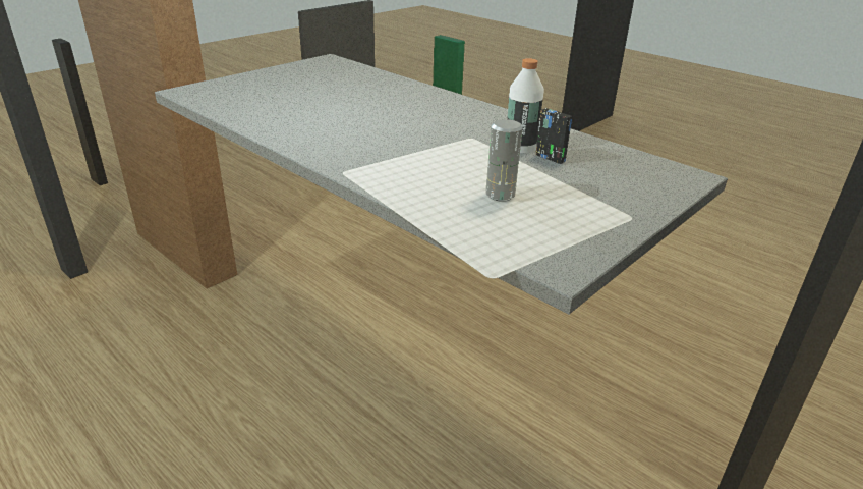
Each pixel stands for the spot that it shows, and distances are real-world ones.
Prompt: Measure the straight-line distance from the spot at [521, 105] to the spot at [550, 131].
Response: 7.7cm

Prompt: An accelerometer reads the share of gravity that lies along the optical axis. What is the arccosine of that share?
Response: 59°

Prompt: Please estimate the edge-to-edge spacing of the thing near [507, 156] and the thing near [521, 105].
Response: 18.0cm

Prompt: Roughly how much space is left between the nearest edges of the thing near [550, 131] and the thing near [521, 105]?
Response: 1.5cm

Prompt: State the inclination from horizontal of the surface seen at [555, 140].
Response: 90°

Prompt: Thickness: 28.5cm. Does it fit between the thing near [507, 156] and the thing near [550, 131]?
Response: no

